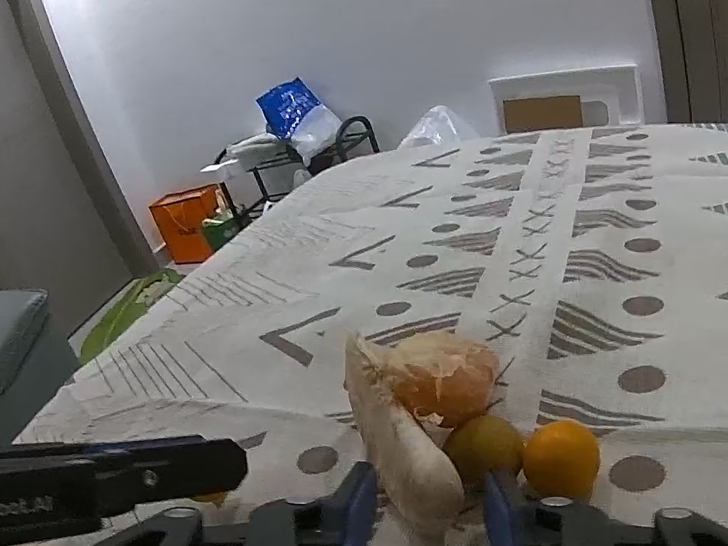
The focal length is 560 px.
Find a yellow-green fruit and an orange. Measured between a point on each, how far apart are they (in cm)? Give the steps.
Yellow-green fruit: at (486, 445), depth ≈ 17.6 cm
Orange: at (560, 458), depth ≈ 16.7 cm
Gap across the image ≈ 2.3 cm
Depth gap = 17.6 − 16.7 = 0.9 cm
Total distance = √(gap across the image² + depth gap²) = √(2.3² + 0.9²) = 2.5 cm
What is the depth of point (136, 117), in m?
2.23
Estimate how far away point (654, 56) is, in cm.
135.2
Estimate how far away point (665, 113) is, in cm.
144.4
